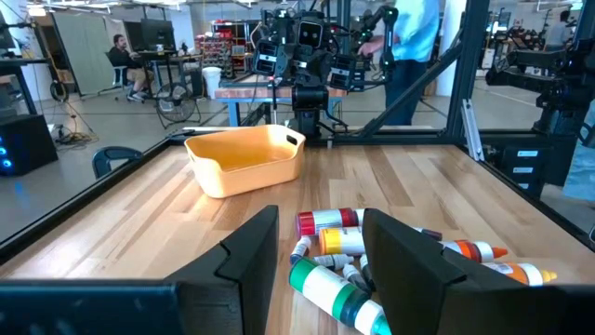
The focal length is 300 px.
sideways and up-down gripper shift to the orange-yellow bottle seen at (x=523, y=273): right: 21.0 centimetres, down: 14.0 centimetres
the yellow cap seen at (x=548, y=274) sideways correction: right: 24.6 centimetres
Wrist image vertical direction from the tool axis for the yellow cap seen at (x=548, y=274): down
the orange-yellow bottle seen at (x=523, y=273) offset from the gripper tips along pointing direction: 14.5 centimetres
